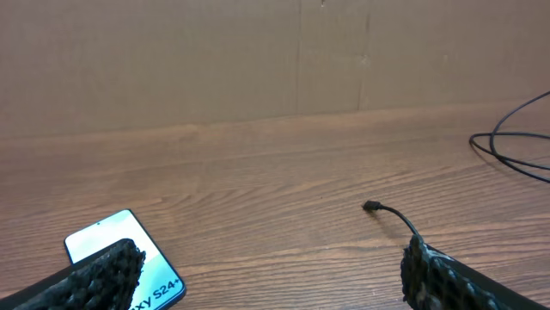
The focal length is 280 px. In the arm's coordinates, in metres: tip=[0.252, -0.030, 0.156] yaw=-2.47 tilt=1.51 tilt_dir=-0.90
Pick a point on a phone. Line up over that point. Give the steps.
Phone: at (159, 292)
Going straight down, the gripper lands: below the image
Error right in the image ≈ -0.107 m
Error up in the image ≈ 0.092 m
Image right, in the arm's axes = (cos(yaw), sin(yaw)) = (cos(-2.47), sin(-2.47)) = (-0.783, -0.622)
Image up, in the arm's axes = (-sin(yaw), cos(yaw)) = (0.622, -0.783)
Move = error right * image right + error up * image up = -0.107 * (-0.783, -0.622) + 0.092 * (0.622, -0.783) = (0.141, -0.005) m
Target = tip + move = (0.252, -0.030) + (0.141, -0.005) = (0.393, -0.035) m
Distance to move = sqrt(0.141^2 + (-0.005)^2) = 0.141 m
Already lined up (within 0.02 m)? 0.141 >= 0.02, so no
